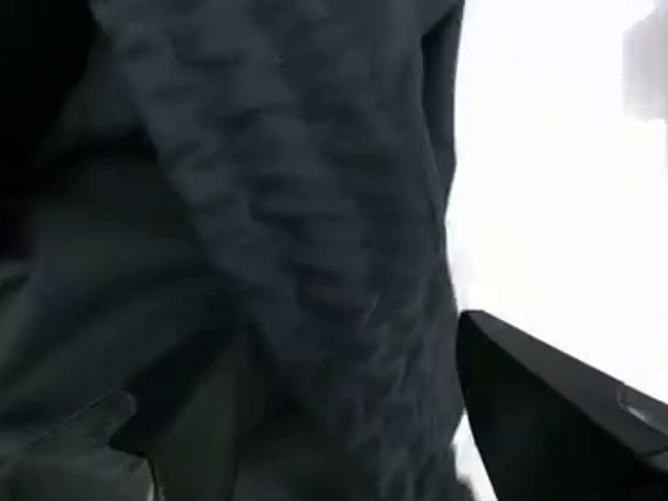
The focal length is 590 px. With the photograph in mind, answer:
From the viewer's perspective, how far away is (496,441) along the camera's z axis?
0.091 metres

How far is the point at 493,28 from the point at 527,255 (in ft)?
0.261

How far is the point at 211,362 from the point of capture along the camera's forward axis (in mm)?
81

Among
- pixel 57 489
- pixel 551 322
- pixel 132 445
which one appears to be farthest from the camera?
pixel 551 322

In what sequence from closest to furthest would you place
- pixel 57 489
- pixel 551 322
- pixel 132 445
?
1. pixel 57 489
2. pixel 132 445
3. pixel 551 322

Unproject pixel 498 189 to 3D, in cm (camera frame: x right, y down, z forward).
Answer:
(5.4, -2.0, 20.0)

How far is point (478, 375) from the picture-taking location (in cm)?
9.6

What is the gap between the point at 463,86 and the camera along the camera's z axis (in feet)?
0.658

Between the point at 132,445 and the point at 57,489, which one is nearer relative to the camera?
the point at 57,489

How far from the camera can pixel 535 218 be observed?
203 millimetres

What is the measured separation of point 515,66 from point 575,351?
99mm

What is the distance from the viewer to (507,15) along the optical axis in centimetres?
21.0

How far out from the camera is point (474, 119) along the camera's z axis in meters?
0.200

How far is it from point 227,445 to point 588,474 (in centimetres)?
4.8

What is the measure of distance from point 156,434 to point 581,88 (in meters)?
0.203

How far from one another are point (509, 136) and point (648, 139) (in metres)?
0.059

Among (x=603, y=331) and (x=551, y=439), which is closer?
(x=551, y=439)

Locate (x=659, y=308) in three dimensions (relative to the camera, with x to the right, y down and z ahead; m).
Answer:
(0.114, 0.020, 0.214)

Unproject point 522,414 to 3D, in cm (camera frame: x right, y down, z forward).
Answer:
(2.5, 2.2, 8.2)

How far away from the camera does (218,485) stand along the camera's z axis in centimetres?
8.3

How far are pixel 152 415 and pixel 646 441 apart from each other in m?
0.052

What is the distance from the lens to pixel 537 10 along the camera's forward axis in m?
0.214

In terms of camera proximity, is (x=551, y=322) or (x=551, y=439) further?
(x=551, y=322)
